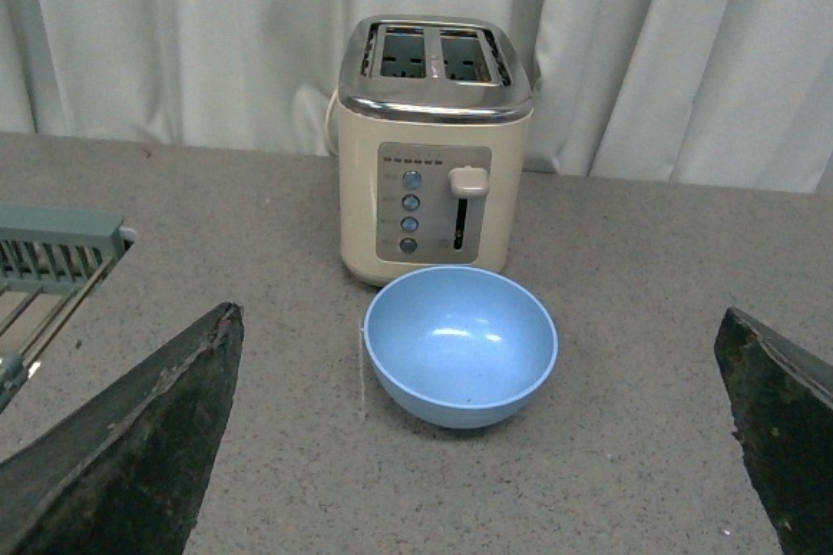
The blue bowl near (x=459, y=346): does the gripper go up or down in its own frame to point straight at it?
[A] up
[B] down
B
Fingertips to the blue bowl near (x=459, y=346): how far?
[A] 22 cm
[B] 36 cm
B
